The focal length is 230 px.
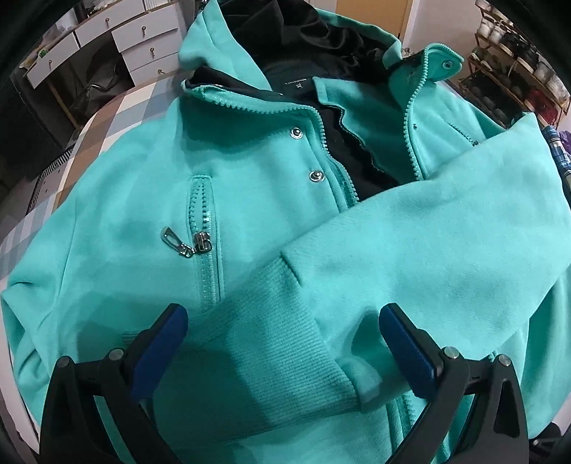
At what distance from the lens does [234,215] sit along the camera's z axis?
12.7cm

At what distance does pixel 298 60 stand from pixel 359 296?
253 mm

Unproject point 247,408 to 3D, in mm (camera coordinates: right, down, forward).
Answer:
(-18, 82, 80)

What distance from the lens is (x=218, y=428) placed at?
0.248 feet

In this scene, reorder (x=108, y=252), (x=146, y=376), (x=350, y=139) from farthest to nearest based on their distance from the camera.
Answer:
(x=350, y=139) → (x=108, y=252) → (x=146, y=376)

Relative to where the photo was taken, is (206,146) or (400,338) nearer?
(400,338)

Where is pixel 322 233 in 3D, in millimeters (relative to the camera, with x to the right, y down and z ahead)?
(18, 1, 109)

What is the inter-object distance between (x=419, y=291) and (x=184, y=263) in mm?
131

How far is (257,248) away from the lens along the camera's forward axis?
11.9 centimetres

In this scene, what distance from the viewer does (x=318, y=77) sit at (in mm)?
191

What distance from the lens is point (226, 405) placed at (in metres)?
0.08

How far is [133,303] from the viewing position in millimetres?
103

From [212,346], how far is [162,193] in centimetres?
9.8

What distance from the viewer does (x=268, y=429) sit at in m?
0.07

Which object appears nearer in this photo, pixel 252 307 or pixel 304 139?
pixel 252 307

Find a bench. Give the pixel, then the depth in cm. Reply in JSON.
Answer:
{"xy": [111, 113], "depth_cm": 22.2}

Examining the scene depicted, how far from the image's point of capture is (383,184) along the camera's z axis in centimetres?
15.5

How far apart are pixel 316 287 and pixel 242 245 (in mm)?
45
